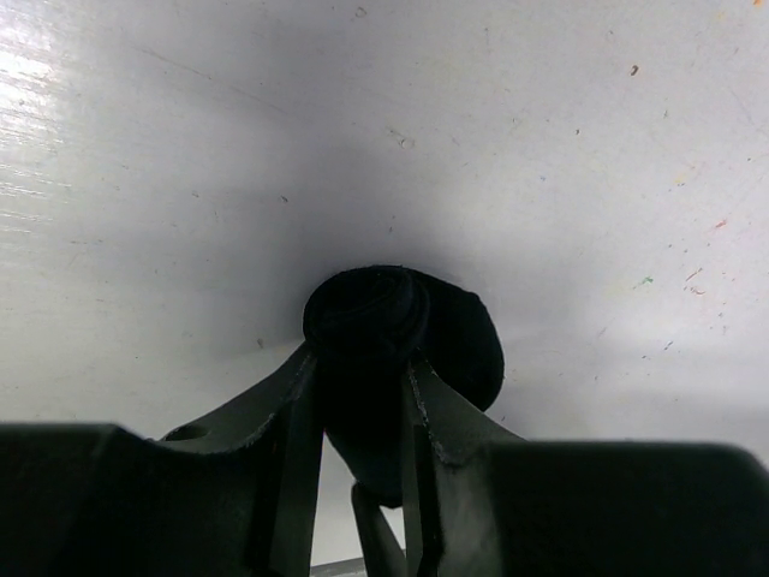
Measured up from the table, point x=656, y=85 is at 0 mm.
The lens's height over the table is 115 mm.
